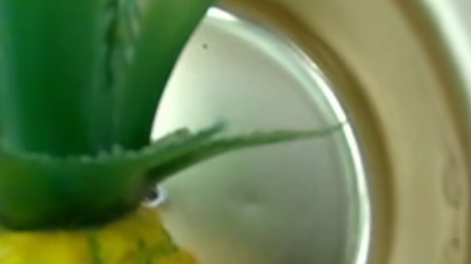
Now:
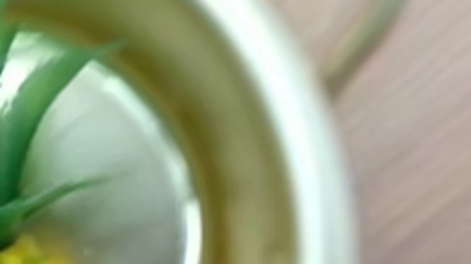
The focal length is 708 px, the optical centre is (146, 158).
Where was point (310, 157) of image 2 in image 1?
out of view
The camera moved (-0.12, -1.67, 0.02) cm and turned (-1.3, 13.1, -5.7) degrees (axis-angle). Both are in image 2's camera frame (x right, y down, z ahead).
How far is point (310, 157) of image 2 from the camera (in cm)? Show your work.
In image 1: out of view, so can't triangulate
Estimated depth ≈ 12.7 cm
